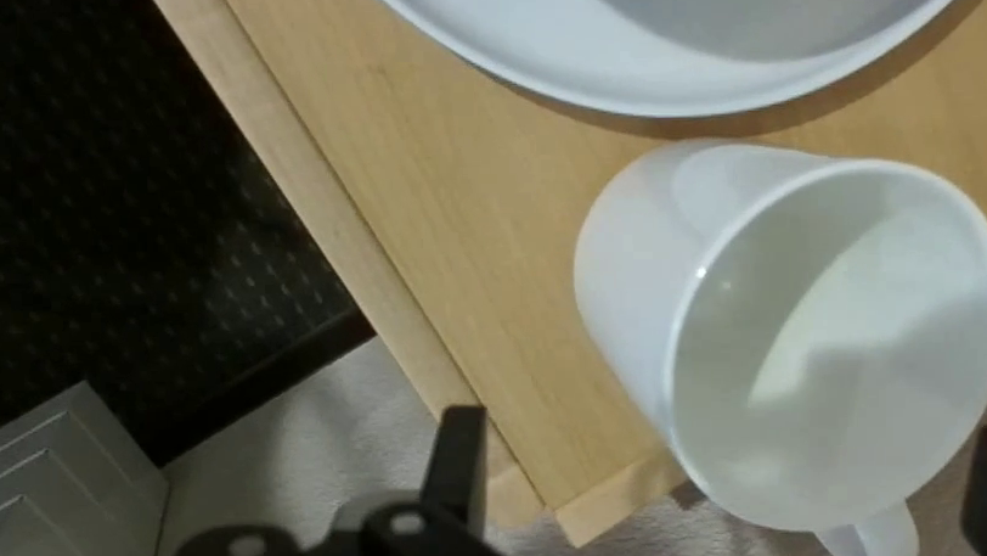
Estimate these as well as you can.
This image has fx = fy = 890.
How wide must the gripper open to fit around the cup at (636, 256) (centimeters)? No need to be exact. 9 cm
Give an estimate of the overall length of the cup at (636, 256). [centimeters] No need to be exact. 12 cm
